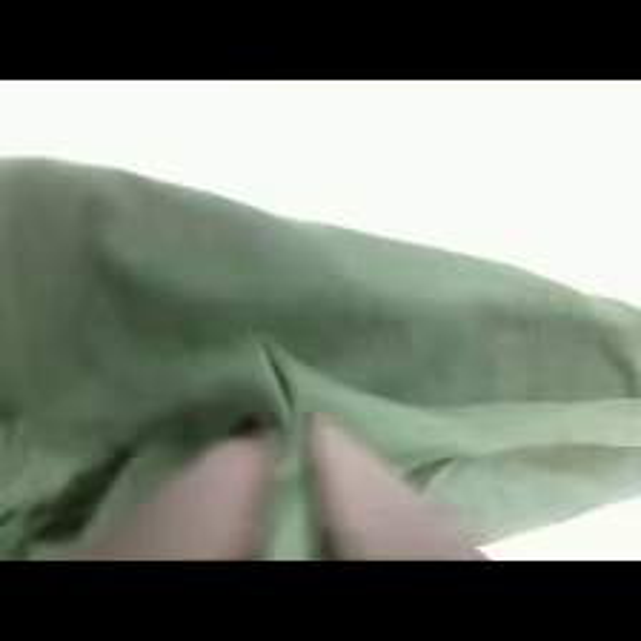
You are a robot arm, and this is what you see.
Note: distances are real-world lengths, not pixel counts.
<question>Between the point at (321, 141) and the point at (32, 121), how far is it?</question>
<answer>11.8cm</answer>
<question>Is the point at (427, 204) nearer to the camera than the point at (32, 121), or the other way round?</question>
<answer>the point at (32, 121)</answer>
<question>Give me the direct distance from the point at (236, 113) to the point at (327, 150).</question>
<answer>4.8cm</answer>
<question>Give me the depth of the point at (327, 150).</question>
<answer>28.0cm</answer>
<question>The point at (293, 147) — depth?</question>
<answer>26.8cm</answer>
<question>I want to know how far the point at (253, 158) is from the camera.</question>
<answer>25.6cm</answer>
